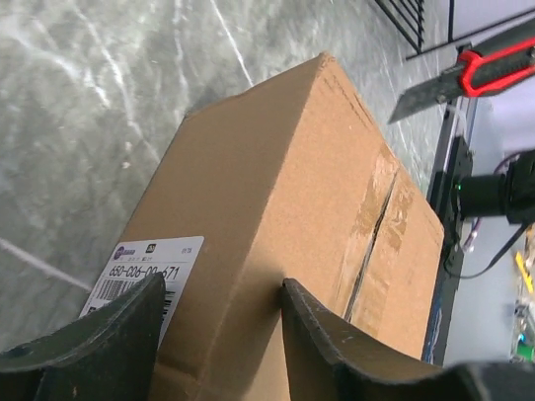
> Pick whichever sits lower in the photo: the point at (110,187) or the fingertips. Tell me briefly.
The fingertips are lower in the photo.
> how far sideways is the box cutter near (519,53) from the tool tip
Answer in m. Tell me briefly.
Looks like 0.165 meters to the right.
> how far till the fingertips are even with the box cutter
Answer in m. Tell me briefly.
0.141 meters.
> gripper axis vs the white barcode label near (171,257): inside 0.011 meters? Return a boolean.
False
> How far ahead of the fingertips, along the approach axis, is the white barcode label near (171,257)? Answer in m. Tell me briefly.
I'd say 0.017 meters.
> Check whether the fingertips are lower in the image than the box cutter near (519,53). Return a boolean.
True.
